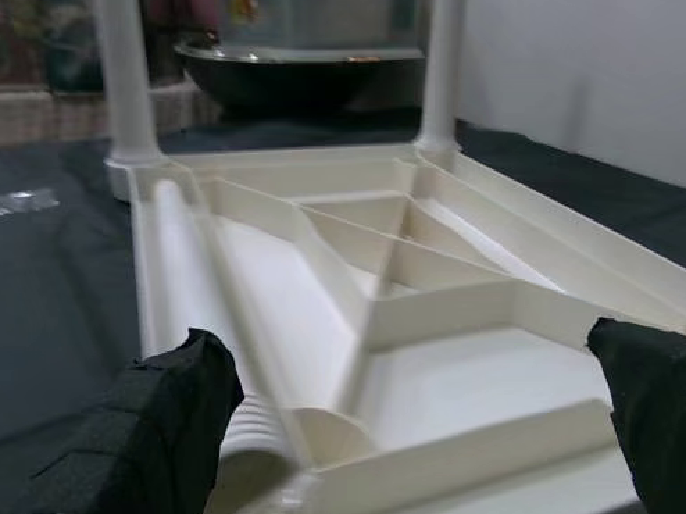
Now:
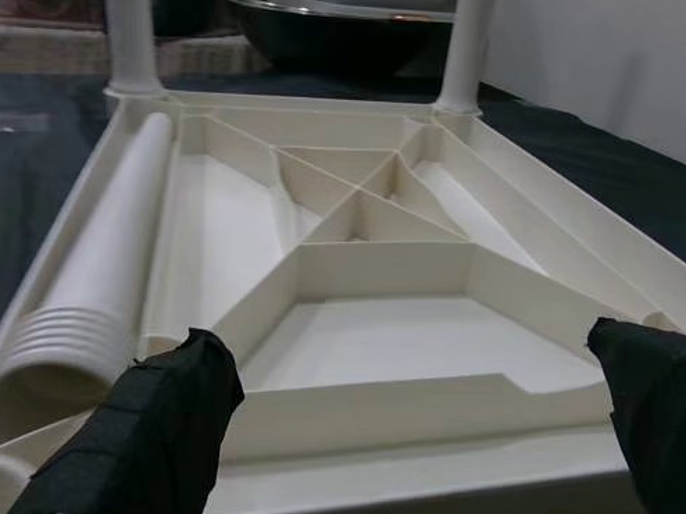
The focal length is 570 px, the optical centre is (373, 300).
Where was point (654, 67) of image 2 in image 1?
[595, 89]
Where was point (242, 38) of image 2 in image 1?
[189, 86]
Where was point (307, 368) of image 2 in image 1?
[414, 414]
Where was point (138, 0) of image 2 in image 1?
[134, 74]
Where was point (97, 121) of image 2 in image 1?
[96, 189]
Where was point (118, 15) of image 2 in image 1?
[116, 90]
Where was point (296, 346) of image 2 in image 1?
[394, 395]
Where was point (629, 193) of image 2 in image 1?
[601, 208]
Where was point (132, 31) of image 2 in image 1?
[130, 103]
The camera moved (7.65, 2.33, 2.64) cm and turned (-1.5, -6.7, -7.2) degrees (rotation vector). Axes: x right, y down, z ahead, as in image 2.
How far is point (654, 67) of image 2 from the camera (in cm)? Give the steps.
Match in image 1: (595, 89)
Lens distortion: small
Corrected for the turn = (595, 89) rotated by (1.5, 6.7, 7.2) degrees = (706, 95)
Shift in x = 706 - 654 = 52 px
Pixels from centre = 706 - 373 = 333 px
Depth = (focal length × move right - pixels from centre × move ahead) / shift = (570 × 7.65 - 333 × 2.64) / 52 = (4360.5 - 879.12) / 52 = 3481.38 / 52 = 66.9 cm
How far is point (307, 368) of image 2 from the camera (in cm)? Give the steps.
Match in image 1: (414, 414)
Lens distortion: small
Corrected for the turn = (414, 414) rotated by (1.5, 6.7, 7.2) degrees = (467, 409)
Shift in x = 467 - 307 = 160 px
Pixels from centre = 467 - 373 = 94 px
Depth = (focal length × move right - pixels from centre × move ahead) / shift = (570 × 7.65 - 94 × 2.64) / 160 = (4360.5 - 248.16) / 160 = 4112.34 / 160 = 25.7 cm
